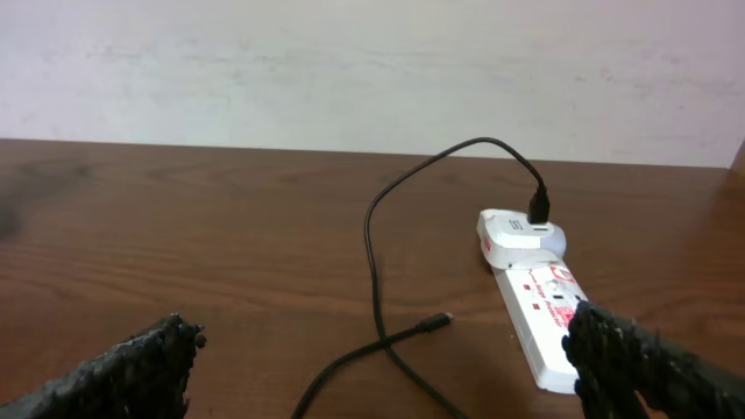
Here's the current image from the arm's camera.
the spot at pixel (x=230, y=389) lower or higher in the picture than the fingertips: lower
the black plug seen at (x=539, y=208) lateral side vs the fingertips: right
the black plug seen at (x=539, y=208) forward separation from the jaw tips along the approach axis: 9.3 inches
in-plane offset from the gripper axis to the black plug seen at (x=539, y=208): 5.9 inches to the right, 2.7 inches down
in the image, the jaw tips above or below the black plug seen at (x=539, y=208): below
